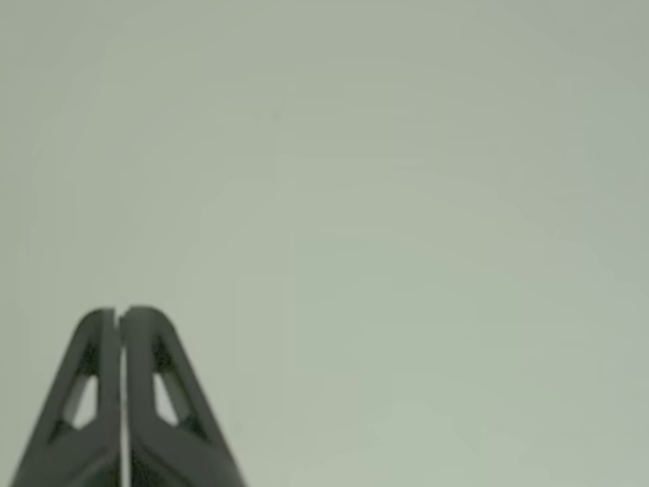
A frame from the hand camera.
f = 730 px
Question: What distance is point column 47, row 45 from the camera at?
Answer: 0.50 metres

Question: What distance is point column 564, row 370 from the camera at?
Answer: 0.76 metres

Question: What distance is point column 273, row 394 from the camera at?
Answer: 0.72 metres

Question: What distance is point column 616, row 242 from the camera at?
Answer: 0.70 metres

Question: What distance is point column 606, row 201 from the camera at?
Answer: 0.67 metres

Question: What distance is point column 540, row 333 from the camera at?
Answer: 0.73 metres

